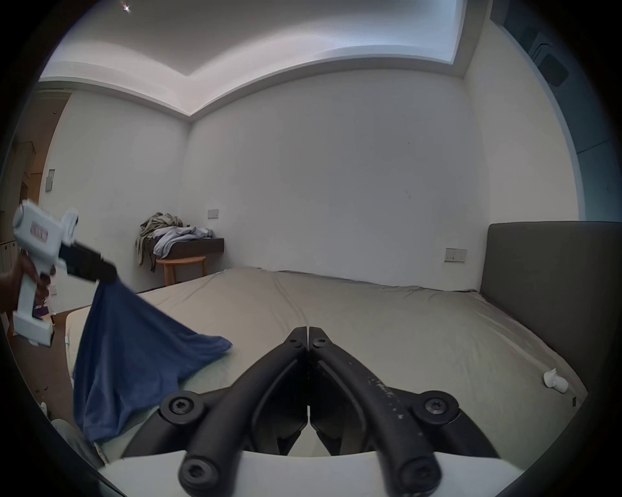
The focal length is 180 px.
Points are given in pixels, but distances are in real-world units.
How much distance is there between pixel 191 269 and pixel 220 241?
1.285 ft

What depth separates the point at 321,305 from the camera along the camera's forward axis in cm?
87.4

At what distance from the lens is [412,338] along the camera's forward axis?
22.19 inches

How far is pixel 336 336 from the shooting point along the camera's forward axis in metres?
0.610

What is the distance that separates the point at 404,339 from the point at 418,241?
0.789 meters

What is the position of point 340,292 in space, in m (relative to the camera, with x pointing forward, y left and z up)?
(1.070, -0.177, -0.256)

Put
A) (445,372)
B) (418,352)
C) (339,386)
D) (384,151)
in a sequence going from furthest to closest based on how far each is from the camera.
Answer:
(384,151) → (418,352) → (445,372) → (339,386)

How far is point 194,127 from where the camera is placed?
5.932 feet

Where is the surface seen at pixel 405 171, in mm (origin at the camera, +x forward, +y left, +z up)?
(1106, -657, 546)

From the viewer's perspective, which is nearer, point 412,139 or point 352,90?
point 412,139

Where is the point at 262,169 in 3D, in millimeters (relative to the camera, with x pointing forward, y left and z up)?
(1487, 432, 704)

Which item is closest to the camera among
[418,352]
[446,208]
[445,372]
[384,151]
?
[445,372]

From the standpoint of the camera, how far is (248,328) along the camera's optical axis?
62.2 centimetres

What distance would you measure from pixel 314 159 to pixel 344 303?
3.521 ft

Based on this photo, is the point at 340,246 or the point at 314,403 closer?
the point at 314,403

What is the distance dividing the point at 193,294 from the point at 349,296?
87.6 centimetres

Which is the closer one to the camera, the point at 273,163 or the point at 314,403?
the point at 314,403

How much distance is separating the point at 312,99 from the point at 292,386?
1.826 metres

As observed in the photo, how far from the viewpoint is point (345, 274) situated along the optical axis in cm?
133.1

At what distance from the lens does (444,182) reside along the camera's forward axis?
39.90 inches

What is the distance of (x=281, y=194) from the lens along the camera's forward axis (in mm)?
1445

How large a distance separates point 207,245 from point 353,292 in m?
1.304

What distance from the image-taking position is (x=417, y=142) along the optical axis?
3.418 feet
